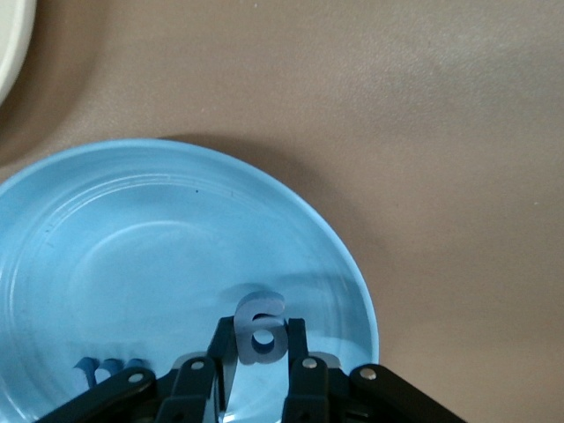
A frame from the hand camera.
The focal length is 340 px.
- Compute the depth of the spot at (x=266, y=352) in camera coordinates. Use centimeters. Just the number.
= 14.4
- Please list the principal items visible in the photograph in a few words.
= Blue plate, black gripper, numeral- or letter-shaped pieces, part of a white object, brown surface.
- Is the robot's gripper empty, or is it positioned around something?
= Positioned around a small shaped piece.
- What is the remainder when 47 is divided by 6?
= The remainder when 47 is divided by 6 is 5.
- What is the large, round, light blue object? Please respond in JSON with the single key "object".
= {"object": "plate"}
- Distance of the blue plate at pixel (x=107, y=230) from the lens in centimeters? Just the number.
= 16.4
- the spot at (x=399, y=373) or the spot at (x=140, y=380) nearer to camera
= spot at (x=140, y=380)
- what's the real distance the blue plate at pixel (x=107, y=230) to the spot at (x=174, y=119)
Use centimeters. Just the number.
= 6.3
